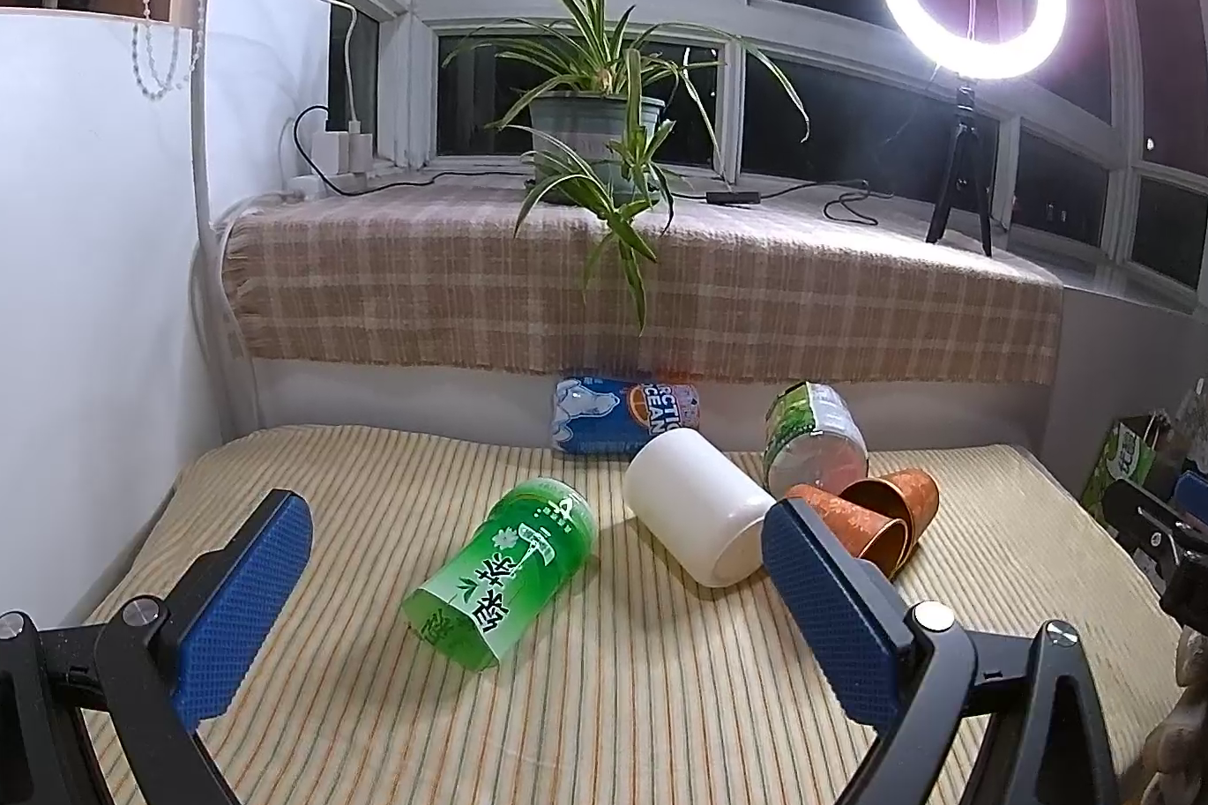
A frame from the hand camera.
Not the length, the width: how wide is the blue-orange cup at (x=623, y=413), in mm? about 65 mm
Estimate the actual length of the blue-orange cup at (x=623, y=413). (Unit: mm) about 123 mm
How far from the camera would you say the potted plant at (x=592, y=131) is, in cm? about 52.1 cm
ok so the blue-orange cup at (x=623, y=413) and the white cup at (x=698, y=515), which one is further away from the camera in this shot the blue-orange cup
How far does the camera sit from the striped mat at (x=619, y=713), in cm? about 23.0 cm
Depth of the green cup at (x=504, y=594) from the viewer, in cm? about 25.4 cm
